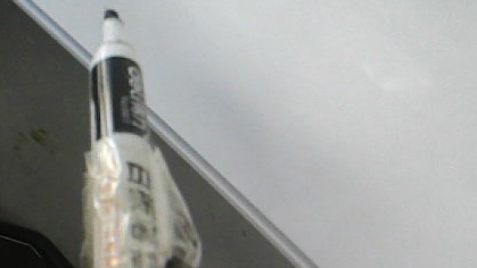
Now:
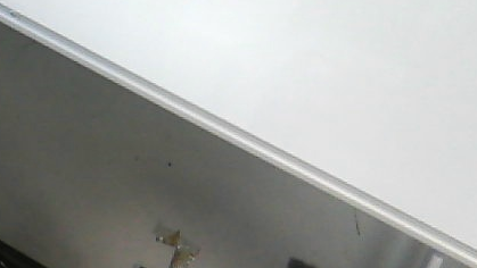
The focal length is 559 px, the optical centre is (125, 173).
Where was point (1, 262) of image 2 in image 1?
out of view
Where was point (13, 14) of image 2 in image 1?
hidden
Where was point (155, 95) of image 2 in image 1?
[237, 201]
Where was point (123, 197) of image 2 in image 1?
hidden
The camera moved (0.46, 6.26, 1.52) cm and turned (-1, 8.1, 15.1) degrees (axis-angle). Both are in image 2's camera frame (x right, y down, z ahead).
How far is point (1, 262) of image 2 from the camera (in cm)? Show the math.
Same point in image 1: out of view, so can't triangulate
Depth by eye ≈ 100.6 cm
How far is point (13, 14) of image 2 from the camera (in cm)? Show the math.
Same point in image 1: hidden, so can't triangulate
Depth by eye ≈ 46.8 cm
